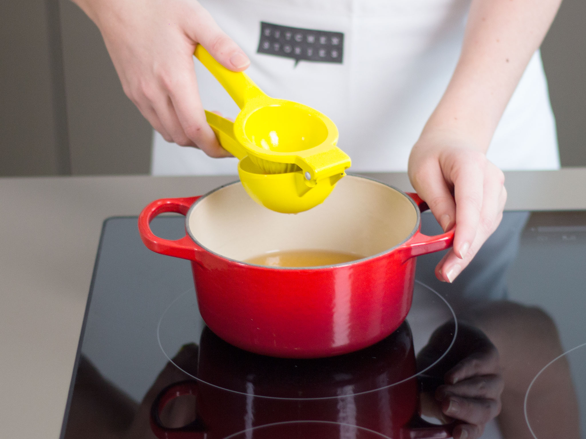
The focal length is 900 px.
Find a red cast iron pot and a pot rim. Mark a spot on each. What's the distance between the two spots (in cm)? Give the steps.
Red cast iron pot: at (304, 290), depth ≈ 70.8 cm
Pot rim: at (306, 268), depth ≈ 69.9 cm
Difference across the image ≈ 1.8 cm
Depth difference = 70.8 - 69.9 = 0.9 cm
Straight-line distance = √(difference across the image² + depth difference²) = √(1.8² + 0.9²) = 2.0 cm
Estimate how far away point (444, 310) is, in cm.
83.1
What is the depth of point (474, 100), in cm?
101.3
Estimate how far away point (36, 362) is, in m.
0.764
